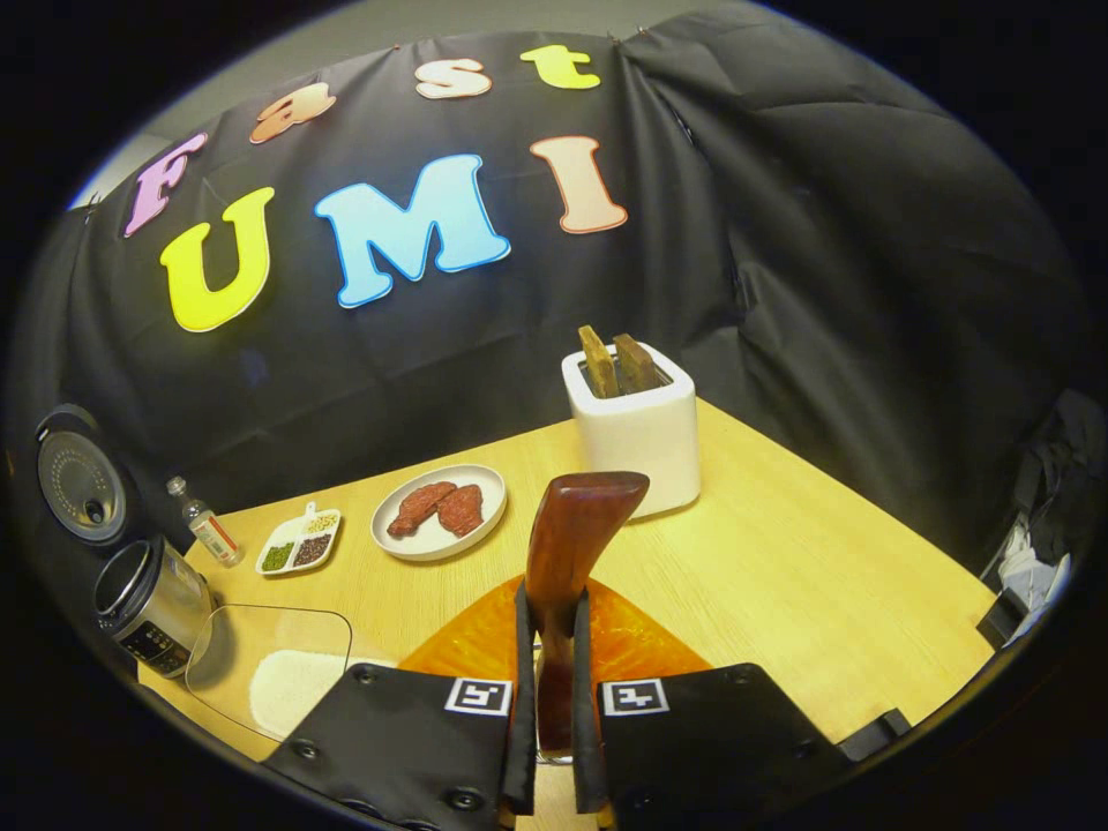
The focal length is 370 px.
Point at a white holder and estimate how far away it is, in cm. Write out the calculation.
Position in the image: (636, 428)
Opposite edges: (580, 441), (695, 413)
Span in pixels = sqrt((695 - 580)**2 + (441 - 413)**2) = 118 px
Actual span ~ 11.3 cm
Depth = focal length * actual span / span in pixels = 370 * 11.3 / 118 = 35.4 cm
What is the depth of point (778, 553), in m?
0.293
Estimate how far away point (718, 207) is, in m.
0.679
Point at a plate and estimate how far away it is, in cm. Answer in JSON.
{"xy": [431, 544], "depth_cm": 44.5}
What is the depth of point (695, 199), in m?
0.674
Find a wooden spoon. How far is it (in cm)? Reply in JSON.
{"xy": [590, 500], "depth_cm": 9.4}
